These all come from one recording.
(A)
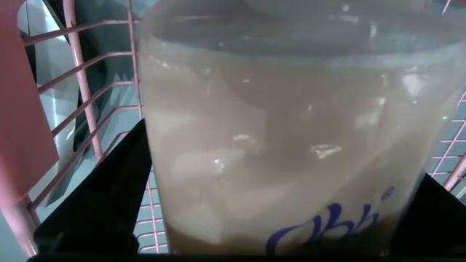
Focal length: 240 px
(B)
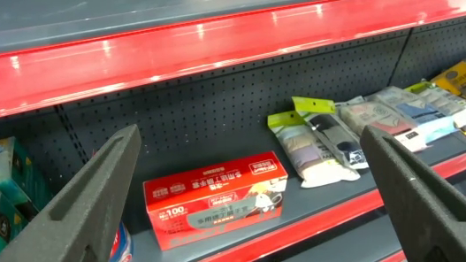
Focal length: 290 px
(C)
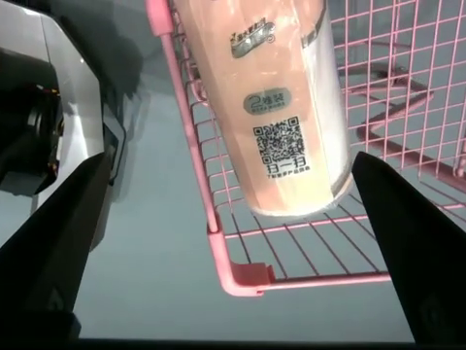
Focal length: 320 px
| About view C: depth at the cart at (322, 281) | 30.6 centimeters. |
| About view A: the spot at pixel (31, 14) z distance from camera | 44.9 centimeters. |
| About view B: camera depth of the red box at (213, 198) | 46.9 centimeters. |
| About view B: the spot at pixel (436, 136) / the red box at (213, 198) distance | 61.9 centimeters. |
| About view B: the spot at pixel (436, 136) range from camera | 73.1 centimeters. |
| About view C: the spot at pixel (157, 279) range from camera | 123.8 centimeters. |
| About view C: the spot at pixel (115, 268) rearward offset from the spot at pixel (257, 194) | 96.8 centimeters. |
